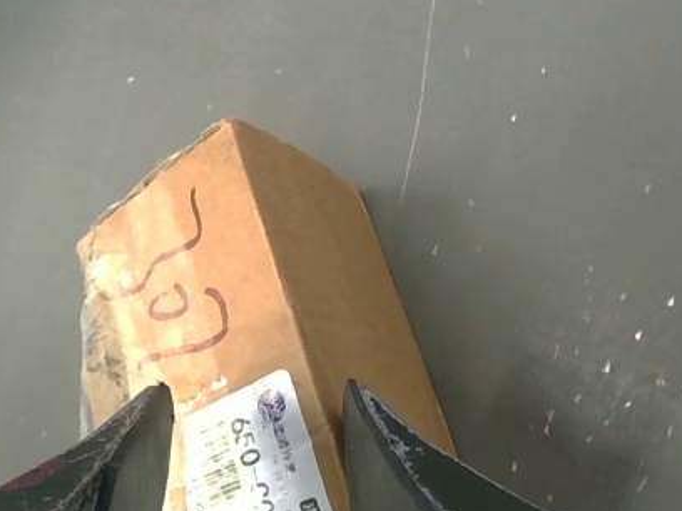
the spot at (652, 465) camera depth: 17.3 cm
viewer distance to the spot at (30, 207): 35.5 cm
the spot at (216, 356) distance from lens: 16.1 cm
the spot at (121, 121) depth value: 32.6 cm
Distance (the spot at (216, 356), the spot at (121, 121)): 20.5 cm
